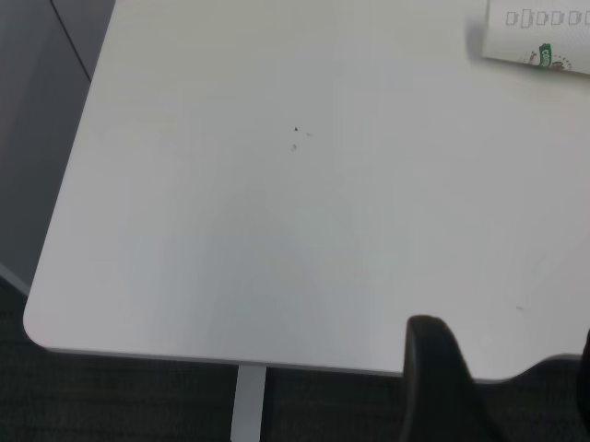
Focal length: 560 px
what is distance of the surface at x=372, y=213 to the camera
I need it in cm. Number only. 53.2
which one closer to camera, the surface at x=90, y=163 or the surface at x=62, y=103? surface at x=90, y=163
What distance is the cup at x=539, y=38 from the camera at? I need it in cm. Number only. 55.8
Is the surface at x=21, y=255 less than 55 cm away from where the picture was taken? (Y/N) N
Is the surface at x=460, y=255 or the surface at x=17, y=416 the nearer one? surface at x=460, y=255
